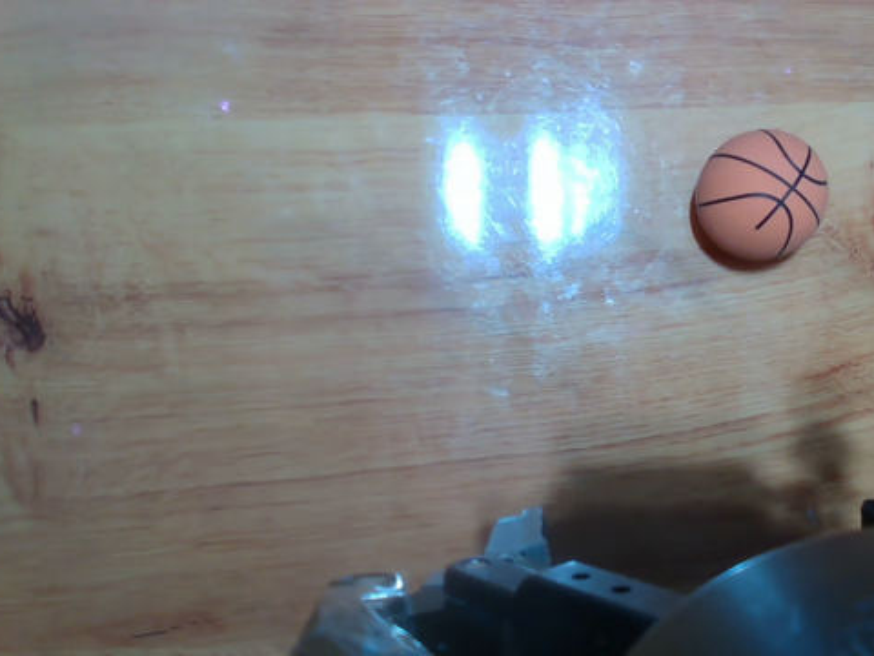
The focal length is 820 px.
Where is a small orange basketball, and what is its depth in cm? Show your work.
Pixel: (763, 197)
Edge pixels: (714, 242), (809, 147)
Apparent size = sqrt((809 - 714)^2 + (242 - 147)^2) = 134 px
True size ≈ 5.9 cm
Depth = focal length * true size / apparent size = 820 * 5.9 / 134 = 36.1 cm
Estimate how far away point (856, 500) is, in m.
0.427
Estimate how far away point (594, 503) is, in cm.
42.8
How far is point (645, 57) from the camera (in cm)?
42.1
